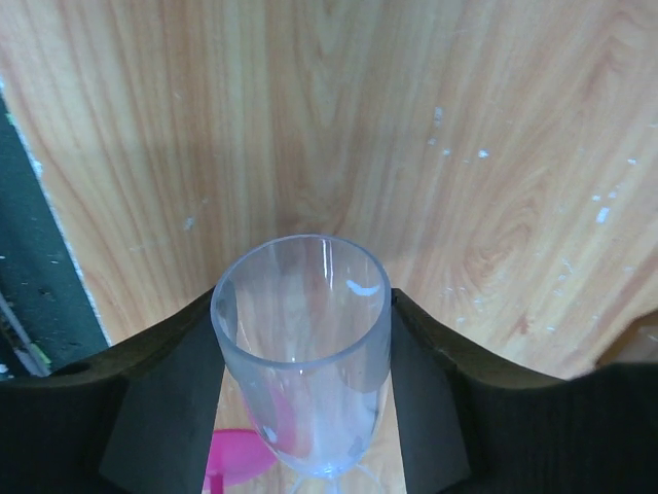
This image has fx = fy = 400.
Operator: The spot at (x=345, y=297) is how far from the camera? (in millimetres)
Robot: 150 mm
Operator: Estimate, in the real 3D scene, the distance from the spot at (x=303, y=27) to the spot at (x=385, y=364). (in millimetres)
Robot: 100 mm
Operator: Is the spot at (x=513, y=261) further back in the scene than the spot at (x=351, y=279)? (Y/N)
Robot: Y
